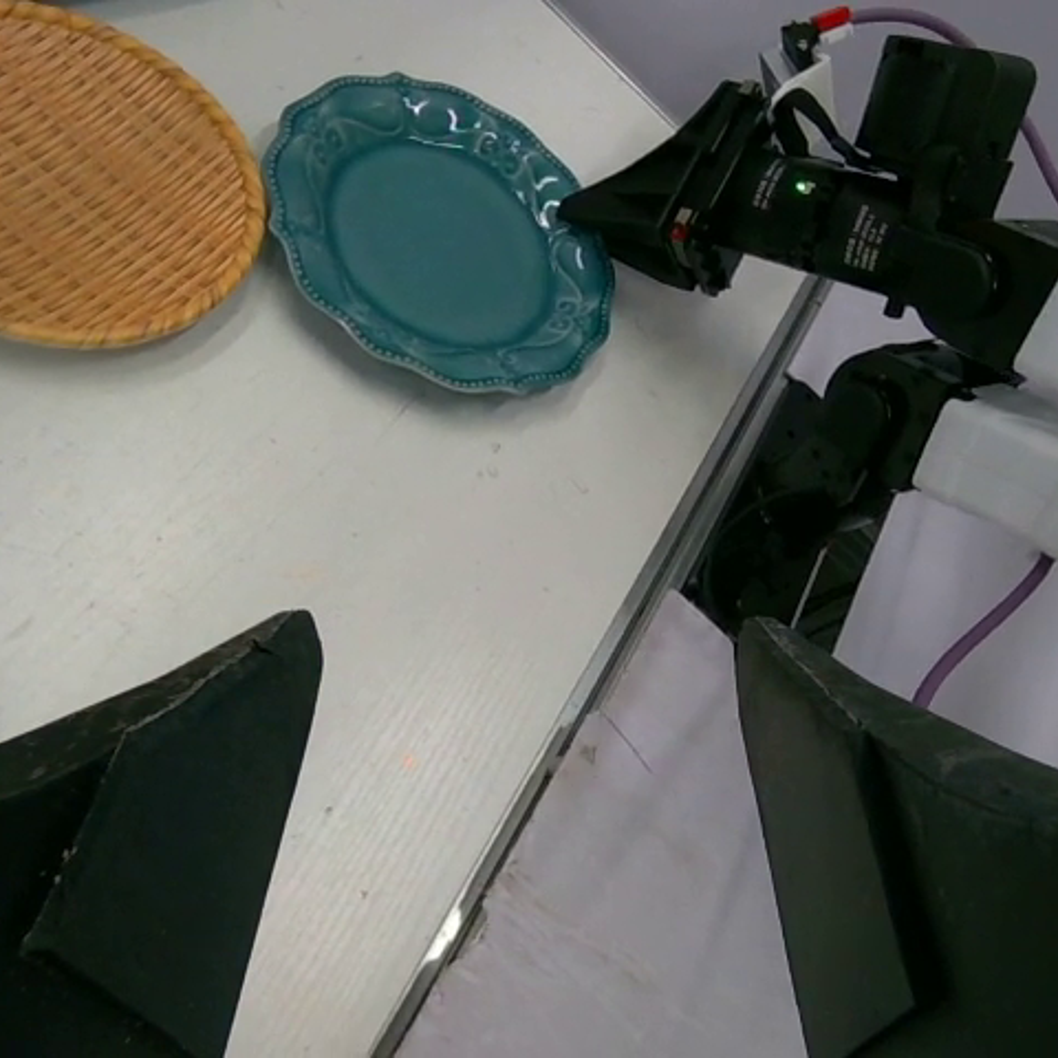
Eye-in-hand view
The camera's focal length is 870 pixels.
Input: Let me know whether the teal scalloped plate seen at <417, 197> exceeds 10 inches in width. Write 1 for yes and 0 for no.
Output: 0
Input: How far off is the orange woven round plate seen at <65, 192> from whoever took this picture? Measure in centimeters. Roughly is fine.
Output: 38 centimeters
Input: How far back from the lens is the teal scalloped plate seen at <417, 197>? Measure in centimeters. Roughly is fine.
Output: 49 centimeters
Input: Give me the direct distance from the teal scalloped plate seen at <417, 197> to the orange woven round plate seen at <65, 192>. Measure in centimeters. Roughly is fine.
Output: 18 centimeters
